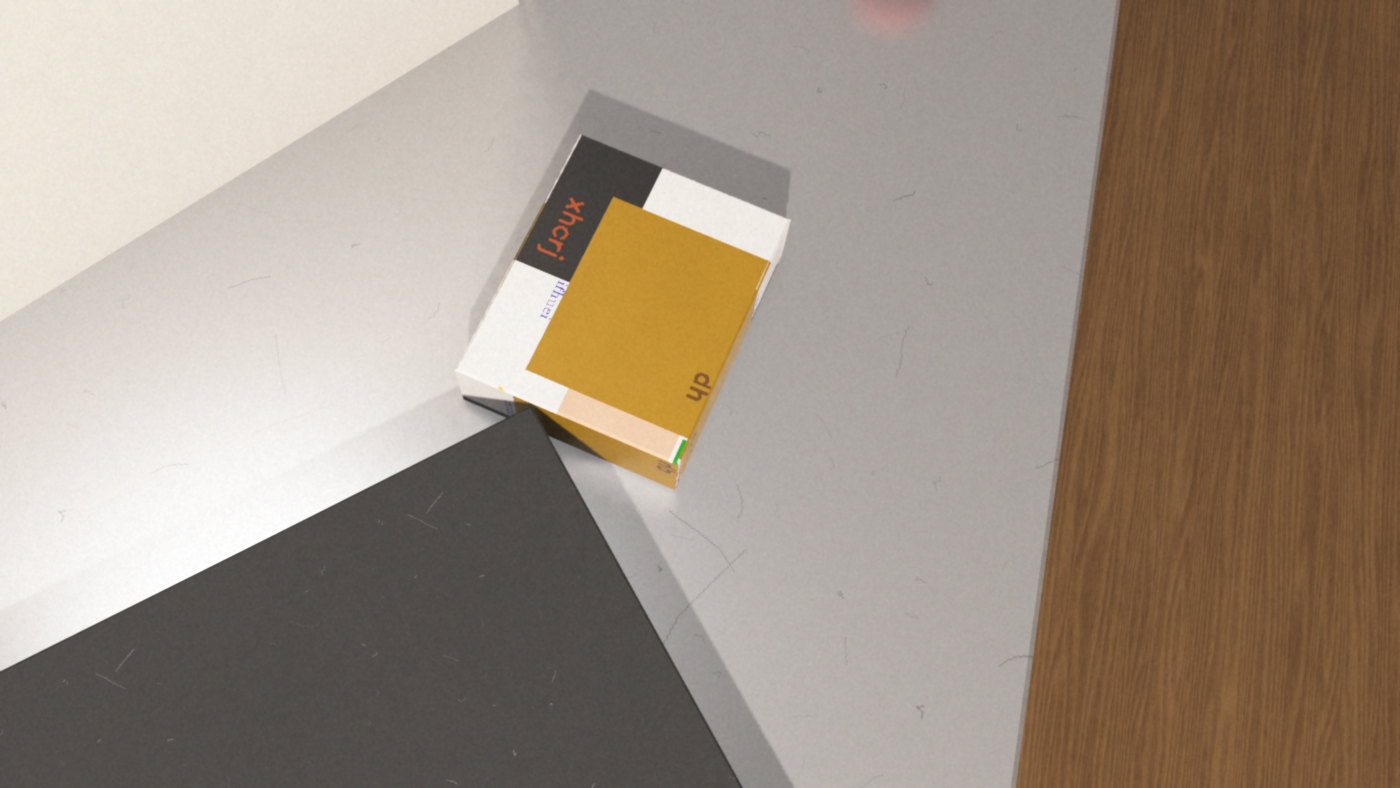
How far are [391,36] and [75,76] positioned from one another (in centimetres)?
11.3

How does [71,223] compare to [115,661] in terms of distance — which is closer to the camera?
[115,661]

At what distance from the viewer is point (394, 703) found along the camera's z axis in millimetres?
395

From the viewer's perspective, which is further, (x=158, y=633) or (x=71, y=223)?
(x=71, y=223)

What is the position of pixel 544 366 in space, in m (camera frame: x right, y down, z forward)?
(-0.048, -0.008, 0.433)

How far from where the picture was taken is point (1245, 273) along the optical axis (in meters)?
1.55

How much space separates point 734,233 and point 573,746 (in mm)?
167

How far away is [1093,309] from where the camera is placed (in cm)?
152.1

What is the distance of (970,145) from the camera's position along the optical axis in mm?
501

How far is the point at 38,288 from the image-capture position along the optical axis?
457mm

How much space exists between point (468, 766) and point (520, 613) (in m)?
0.04

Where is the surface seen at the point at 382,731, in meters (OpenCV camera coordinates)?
(-0.088, 0.094, 0.392)

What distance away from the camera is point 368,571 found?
0.41 meters

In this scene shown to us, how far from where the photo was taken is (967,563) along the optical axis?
0.45 metres

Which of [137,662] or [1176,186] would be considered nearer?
[137,662]

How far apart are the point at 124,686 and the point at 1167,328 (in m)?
1.31

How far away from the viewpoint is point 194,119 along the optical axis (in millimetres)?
442

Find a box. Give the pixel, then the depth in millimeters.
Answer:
(624,310), 441 millimeters
